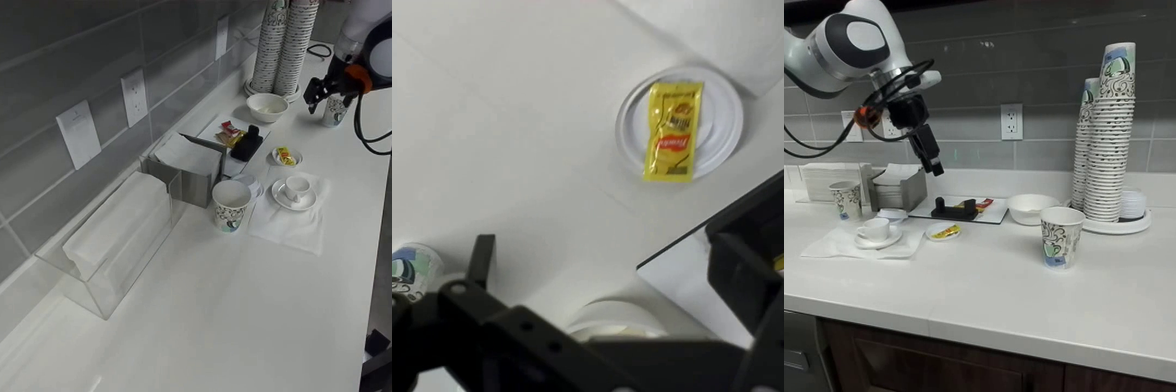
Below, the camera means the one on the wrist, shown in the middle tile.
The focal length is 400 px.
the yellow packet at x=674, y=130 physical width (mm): 35
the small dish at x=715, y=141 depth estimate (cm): 32
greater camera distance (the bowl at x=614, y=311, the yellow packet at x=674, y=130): bowl
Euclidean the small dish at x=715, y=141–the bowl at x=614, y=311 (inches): 8
